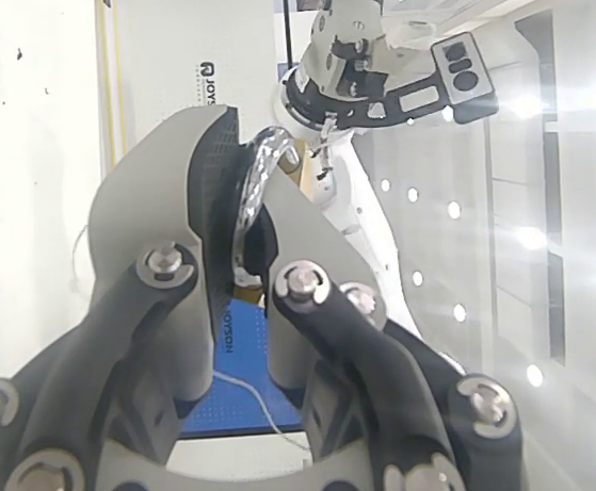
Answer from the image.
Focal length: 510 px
Question: which one closer to camera, the point at 588,307 or the point at 253,30?
1: the point at 253,30
2: the point at 588,307
Answer: 1

Question: Measure how far the point at 66,120 and the point at 537,326 are from each other.
1: 0.8 m
2: 5.0 m
3: 2.7 m
4: 1.4 m
Answer: 2

Question: Between the point at 458,323 and the point at 463,282, how far is it?
1: 0.5 m
2: 0.3 m
3: 0.9 m
Answer: 1

